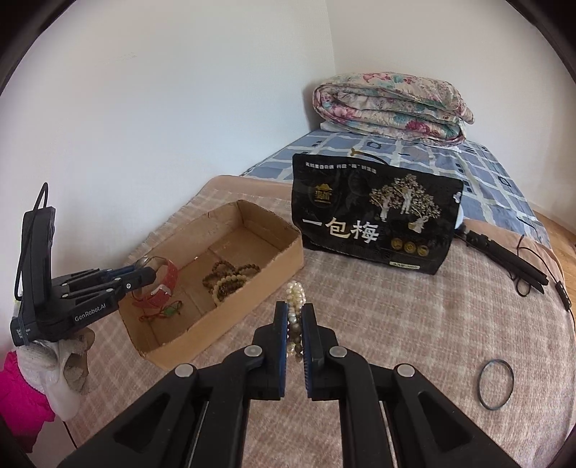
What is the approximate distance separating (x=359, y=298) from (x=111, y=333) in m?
0.407

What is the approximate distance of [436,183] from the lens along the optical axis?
0.220 meters

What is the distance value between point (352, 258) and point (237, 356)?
0.959ft

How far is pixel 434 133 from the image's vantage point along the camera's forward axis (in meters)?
0.724

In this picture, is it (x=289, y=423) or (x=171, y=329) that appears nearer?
(x=289, y=423)

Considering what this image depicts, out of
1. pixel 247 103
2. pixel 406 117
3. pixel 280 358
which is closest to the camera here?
pixel 280 358

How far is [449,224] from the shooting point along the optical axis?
23.4 cm

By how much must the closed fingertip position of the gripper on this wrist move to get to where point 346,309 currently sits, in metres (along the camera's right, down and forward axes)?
(0.071, 0.040, 0.141)

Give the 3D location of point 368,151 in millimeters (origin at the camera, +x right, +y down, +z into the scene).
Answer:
(282, -358, 708)

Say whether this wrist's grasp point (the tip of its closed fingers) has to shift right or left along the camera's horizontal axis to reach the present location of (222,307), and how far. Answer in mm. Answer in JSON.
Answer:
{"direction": "left", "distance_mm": 75}

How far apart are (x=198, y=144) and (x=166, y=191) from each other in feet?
0.514

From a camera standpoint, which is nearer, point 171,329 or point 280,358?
point 280,358

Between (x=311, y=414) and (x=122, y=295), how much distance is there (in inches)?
8.73

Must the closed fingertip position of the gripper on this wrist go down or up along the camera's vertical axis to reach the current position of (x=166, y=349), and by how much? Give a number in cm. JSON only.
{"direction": "down", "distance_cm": 6.9}

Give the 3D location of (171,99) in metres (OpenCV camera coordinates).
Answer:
(-0.286, -0.363, 0.383)

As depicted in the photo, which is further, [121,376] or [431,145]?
[431,145]

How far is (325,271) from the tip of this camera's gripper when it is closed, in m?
0.202

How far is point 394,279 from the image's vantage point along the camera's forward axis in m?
0.293

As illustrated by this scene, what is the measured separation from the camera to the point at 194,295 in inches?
12.16

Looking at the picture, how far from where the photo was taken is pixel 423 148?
0.734m

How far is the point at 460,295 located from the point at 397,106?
874mm

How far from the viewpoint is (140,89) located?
30.3 cm

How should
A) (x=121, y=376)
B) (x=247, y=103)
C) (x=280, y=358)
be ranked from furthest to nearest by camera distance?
(x=247, y=103)
(x=121, y=376)
(x=280, y=358)

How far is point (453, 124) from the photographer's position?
639mm

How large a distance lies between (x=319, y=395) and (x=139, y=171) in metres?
0.529

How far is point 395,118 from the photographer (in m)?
0.775

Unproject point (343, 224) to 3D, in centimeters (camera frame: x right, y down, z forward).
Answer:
(7.5, -3.6, 30.6)
